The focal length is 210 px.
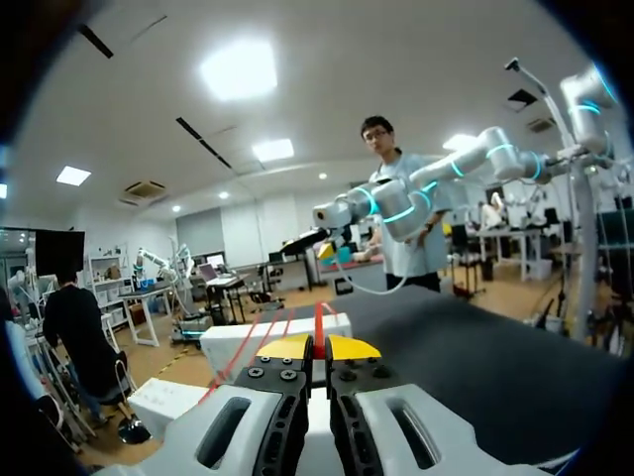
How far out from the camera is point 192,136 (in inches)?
79.93

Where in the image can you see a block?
[267, 341]

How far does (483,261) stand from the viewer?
2.832 metres

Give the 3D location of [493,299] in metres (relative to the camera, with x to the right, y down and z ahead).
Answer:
(2.180, 0.694, 1.930)

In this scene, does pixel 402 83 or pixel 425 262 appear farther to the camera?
pixel 402 83

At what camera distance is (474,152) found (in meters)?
0.564

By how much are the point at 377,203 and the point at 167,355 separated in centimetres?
274.4

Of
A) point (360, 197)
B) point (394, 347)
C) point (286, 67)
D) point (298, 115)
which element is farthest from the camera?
point (298, 115)

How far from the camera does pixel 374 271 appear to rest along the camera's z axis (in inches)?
72.12

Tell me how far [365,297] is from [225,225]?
490.0cm

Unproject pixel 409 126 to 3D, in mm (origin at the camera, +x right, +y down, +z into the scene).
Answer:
(1436, -1942, 2821)

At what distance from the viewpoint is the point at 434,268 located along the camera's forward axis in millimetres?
919

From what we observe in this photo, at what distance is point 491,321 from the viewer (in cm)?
35.6

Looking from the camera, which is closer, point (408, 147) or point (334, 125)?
point (334, 125)

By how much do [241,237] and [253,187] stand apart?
131.0 centimetres

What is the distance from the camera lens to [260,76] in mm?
1368

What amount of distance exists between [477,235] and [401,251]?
3268mm

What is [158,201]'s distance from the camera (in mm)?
3485
